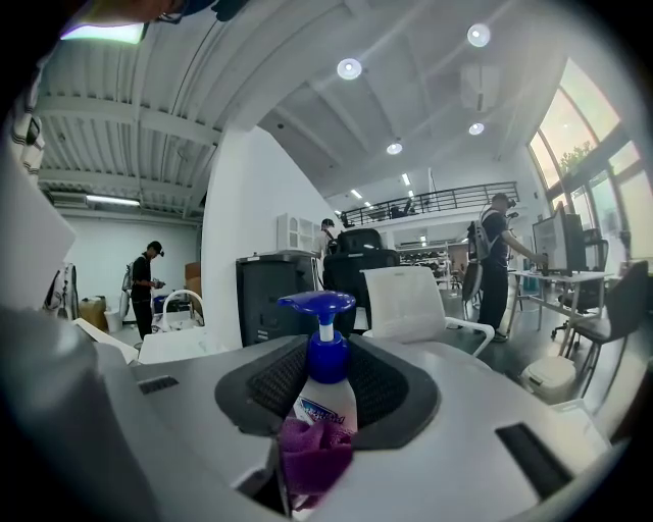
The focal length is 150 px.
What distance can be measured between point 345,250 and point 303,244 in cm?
189.1

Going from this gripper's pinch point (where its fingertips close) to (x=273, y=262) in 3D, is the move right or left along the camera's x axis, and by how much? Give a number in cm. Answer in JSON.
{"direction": "left", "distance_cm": 36.8}

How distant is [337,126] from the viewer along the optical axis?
167.02 inches

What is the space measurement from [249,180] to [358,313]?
241.0 centimetres

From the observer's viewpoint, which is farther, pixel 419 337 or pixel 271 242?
pixel 271 242

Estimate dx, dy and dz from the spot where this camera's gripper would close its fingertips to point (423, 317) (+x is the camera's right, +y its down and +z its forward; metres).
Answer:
(0.541, 0.258, 0.641)

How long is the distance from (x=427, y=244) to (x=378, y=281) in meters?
5.887

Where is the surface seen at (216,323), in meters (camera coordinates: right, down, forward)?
(-0.830, 0.469, 0.973)

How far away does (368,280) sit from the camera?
79.8 cm

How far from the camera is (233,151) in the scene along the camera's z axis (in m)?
1.082

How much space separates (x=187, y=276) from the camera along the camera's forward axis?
64.35 inches

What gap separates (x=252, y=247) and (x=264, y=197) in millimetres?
880

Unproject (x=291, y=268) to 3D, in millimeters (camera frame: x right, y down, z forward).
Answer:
(-253, 51, 1071)

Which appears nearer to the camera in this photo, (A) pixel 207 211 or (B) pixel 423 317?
(B) pixel 423 317

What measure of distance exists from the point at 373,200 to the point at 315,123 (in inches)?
156.26

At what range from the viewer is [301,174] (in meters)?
3.147

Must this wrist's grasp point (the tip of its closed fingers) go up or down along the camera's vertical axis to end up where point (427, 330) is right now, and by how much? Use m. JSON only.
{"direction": "down", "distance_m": 0.340}

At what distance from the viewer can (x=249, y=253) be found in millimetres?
2106

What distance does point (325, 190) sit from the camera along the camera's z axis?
6566mm

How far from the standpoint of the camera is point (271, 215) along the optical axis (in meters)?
2.475

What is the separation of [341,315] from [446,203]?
19.570 ft

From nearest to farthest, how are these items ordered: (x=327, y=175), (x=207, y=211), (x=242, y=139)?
(x=207, y=211), (x=242, y=139), (x=327, y=175)

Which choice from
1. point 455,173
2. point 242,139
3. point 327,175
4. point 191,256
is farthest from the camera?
point 327,175

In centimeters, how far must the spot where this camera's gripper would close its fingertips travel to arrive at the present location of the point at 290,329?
102.8

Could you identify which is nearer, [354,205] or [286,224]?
[286,224]

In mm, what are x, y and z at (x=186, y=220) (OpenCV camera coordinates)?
(-3420, -989, 2918)

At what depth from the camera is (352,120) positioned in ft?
12.961
